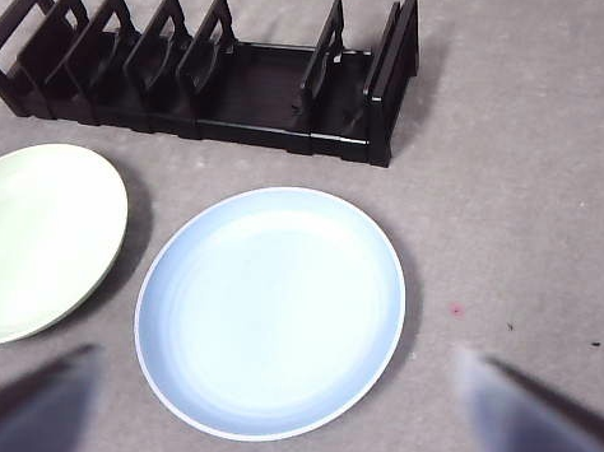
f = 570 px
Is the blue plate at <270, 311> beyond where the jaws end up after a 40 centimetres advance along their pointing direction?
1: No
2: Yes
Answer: 1: No
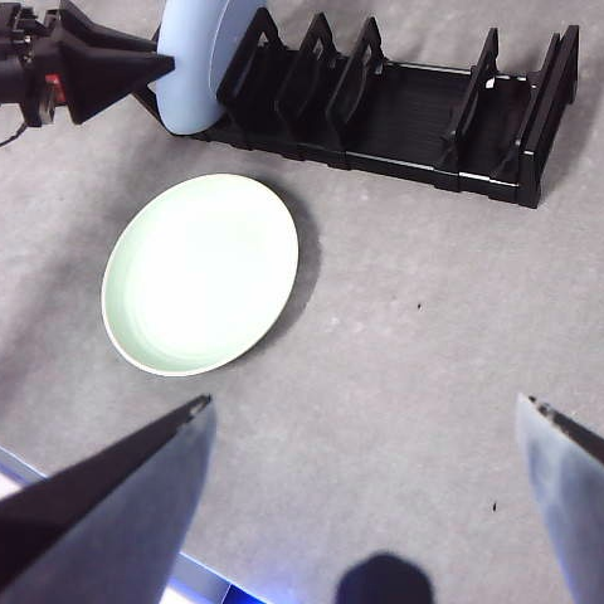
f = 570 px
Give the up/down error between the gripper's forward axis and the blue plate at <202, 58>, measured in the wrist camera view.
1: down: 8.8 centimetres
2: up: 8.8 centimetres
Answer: 2: up: 8.8 centimetres
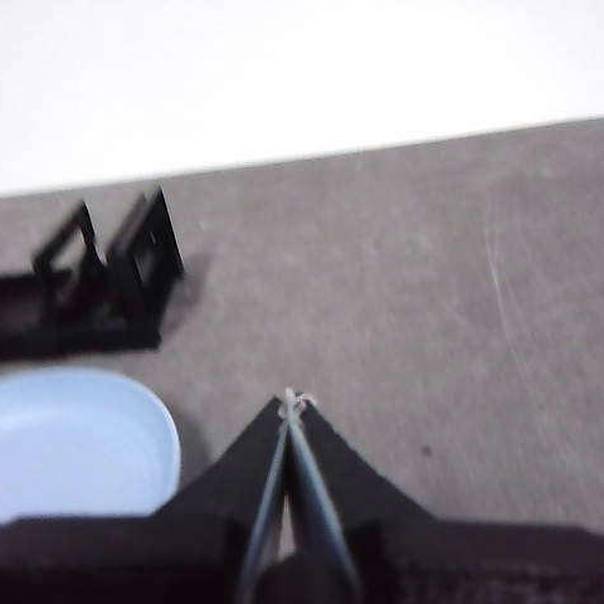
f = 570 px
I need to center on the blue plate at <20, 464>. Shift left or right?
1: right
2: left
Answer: 2: left
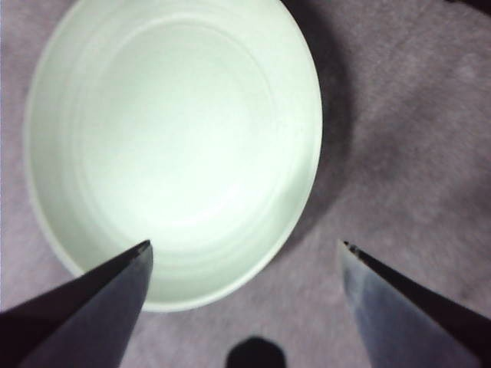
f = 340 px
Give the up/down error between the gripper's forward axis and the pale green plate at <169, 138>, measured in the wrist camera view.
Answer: up: 1.8 centimetres
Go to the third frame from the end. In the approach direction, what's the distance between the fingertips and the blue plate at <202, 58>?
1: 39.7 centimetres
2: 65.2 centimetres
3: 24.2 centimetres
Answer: 1: 39.7 centimetres
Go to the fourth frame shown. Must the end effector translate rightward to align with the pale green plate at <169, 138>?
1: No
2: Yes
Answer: 1: No
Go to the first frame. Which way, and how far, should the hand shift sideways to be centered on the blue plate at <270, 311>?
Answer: left: 1.5 centimetres
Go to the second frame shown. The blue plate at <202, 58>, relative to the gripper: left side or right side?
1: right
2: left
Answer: 2: left
